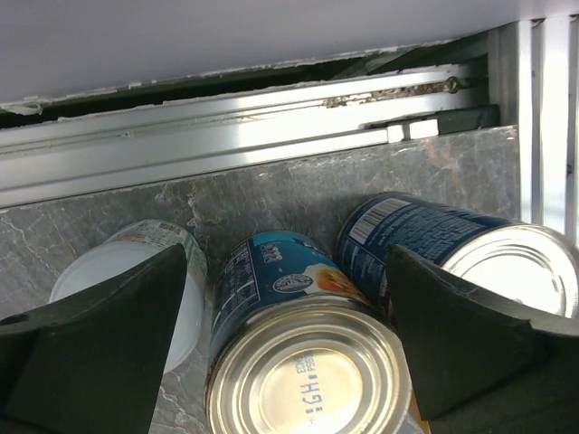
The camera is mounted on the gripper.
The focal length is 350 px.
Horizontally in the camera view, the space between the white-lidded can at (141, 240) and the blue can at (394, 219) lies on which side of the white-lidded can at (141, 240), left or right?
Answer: Right
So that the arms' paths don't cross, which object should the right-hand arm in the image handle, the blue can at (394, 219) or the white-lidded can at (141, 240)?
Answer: The blue can
